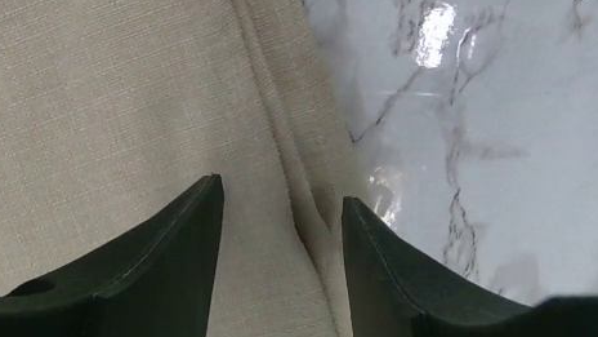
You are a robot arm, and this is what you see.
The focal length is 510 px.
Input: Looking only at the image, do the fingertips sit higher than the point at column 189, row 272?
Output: yes
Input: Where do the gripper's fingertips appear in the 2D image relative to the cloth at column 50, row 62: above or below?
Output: below
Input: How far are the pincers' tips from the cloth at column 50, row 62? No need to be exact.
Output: 9 cm
